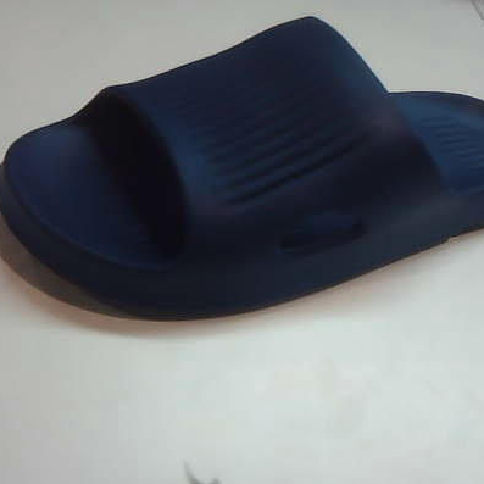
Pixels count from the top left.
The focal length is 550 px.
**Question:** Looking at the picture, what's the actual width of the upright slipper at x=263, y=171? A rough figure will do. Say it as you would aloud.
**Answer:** eleven centimetres

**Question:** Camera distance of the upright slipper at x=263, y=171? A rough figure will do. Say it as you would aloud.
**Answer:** twenty centimetres

